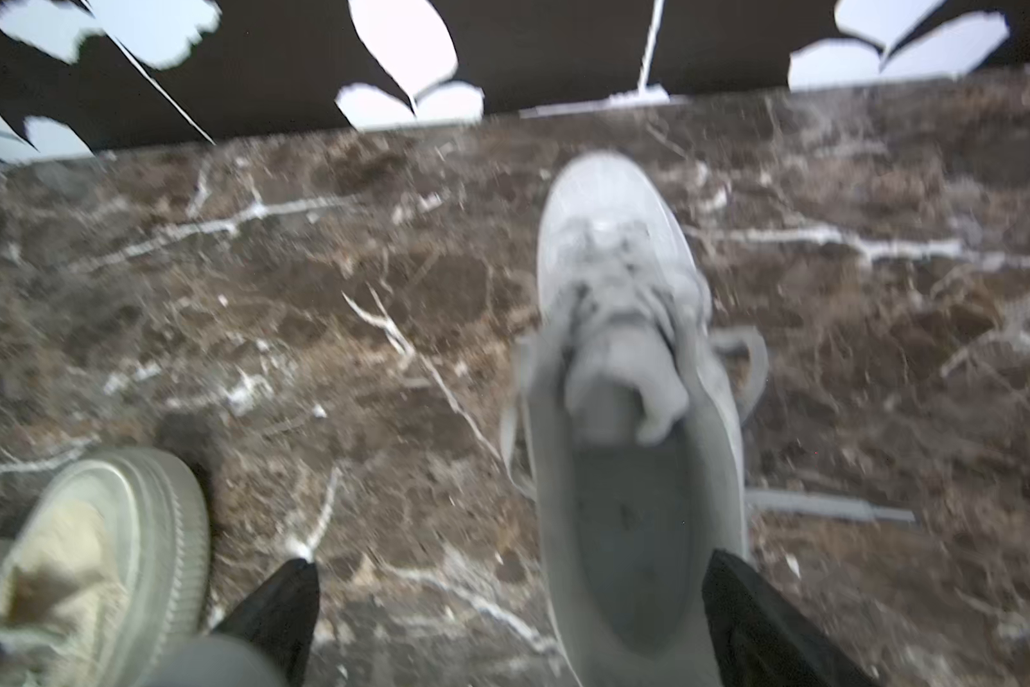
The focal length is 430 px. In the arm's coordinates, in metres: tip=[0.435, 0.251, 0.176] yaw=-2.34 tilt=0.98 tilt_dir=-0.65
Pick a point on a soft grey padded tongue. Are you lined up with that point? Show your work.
Soft grey padded tongue: pixel (619, 364)
Where the gripper would land if lowered vertically: (538, 581)
Error right in the picture ≈ 0.034 m
Error up in the picture ≈ 0.060 m
Picture right, in the arm's axes = (cos(yaw), sin(yaw)) = (cos(-2.34), sin(-2.34)) = (-0.696, -0.718)
Picture up, in the arm's axes = (-sin(yaw), cos(yaw)) = (0.718, -0.696)
Move = error right × picture right + error up × picture up = 0.034 × (-0.696, -0.718) + 0.060 × (0.718, -0.696) = (0.019, -0.066) m
New position = tip + move = (0.435, 0.251) + (0.019, -0.066) = (0.454, 0.185) m
Length of the move = √(0.019² + (-0.066)²) = 0.069 m
Lined up (within 0.02 m)? 0.069 ≥ 0.02, so no
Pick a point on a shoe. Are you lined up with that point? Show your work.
Shoe: pixel (93, 599)
Where the gripper would land if lowered vertically: (538, 581)
Error right in the picture ≈ -0.231 m
Error up in the picture ≈ -0.009 m
Picture right, in the arm's axes = (cos(yaw), sin(yaw)) = (cos(-2.34), sin(-2.34)) = (-0.696, -0.718)
Picture up, in the arm's axes = (-sin(yaw), cos(yaw)) = (0.718, -0.696)
Move = error right × picture right + error up × picture up = -0.231 × (-0.696, -0.718) + (-0.009) × (0.718, -0.696) = (0.154, 0.172) m
New position = tip + move = (0.435, 0.251) + (0.154, 0.172) = (0.589, 0.423) m
Length of the move = √(0.154² + 0.172²) = 0.231 m
Lined up (within 0.02 m)? 0.231 ≥ 0.02, so no
